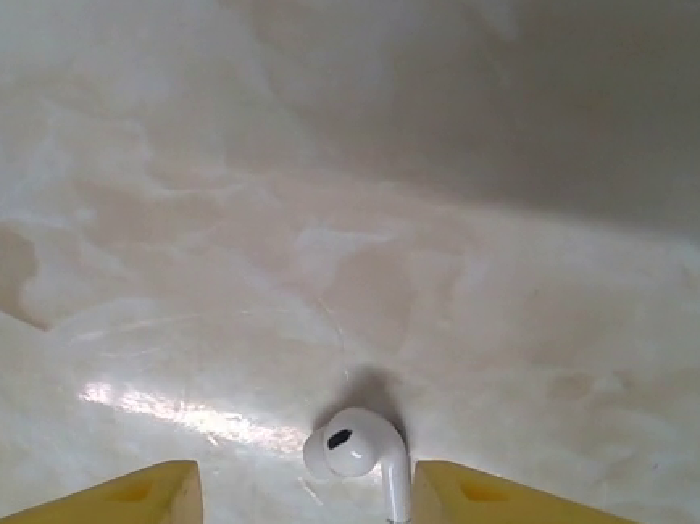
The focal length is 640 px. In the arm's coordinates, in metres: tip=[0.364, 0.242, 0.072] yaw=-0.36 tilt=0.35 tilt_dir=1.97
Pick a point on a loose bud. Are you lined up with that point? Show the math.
Loose bud: pixel (357, 453)
Going straight down, the gripper lands at: (367, 349)
Error right in the image ≈ 0.000 m
Error up in the image ≈ -0.022 m
Image right, in the arm's axes = (cos(yaw), sin(yaw)) = (cos(-0.36), sin(-0.36)) = (0.936, -0.352)
Image up, in the arm's axes = (-sin(yaw), cos(yaw)) = (0.352, 0.936)
Move = error right × image right + error up × image up = 0.000 × (0.936, -0.352) + (-0.022) × (0.352, 0.936) = (-0.008, -0.021) m
Target = tip + move = (0.364, 0.242) + (-0.008, -0.021) = (0.356, 0.221) m
Length of the move = √((-0.008)² + (-0.021)²) = 0.022 m
Lined up (within 0.02 m)? 0.022 ≥ 0.02, so no
